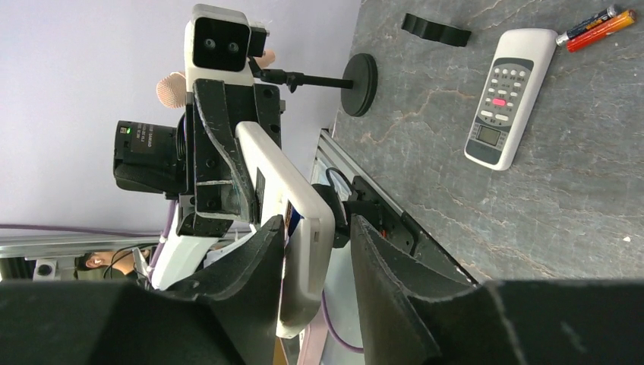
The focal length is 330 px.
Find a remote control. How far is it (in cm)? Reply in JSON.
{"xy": [526, 46], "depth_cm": 29.9}
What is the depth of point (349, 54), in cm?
66.2
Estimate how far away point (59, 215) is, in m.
0.68
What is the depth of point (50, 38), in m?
0.53
